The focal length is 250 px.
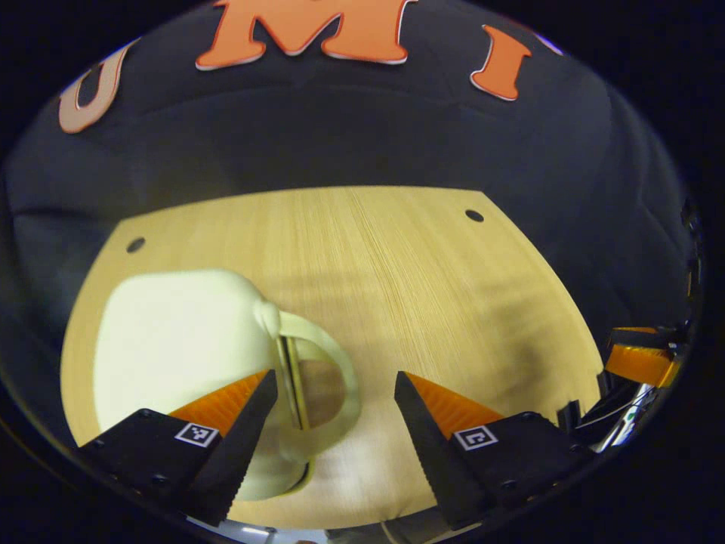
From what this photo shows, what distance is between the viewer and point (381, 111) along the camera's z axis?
36.3 centimetres

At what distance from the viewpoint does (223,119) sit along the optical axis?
289 millimetres

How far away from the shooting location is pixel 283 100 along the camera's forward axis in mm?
295

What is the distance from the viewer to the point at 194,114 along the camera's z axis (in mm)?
251

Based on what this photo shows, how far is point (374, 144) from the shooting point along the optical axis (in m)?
0.435

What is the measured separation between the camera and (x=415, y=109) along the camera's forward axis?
36.7 cm

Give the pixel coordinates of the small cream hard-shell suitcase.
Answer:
(174, 341)

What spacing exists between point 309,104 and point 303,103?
0.033 feet

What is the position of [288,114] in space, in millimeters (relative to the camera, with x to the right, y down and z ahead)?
(-121, -317, 325)

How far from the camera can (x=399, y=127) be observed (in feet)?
1.327

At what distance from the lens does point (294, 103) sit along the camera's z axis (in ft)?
1.007

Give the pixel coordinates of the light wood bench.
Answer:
(430,287)

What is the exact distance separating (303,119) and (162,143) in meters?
0.276

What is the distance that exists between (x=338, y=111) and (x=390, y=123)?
0.107 meters

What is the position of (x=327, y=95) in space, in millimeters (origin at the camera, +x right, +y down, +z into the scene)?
(-50, -348, 309)
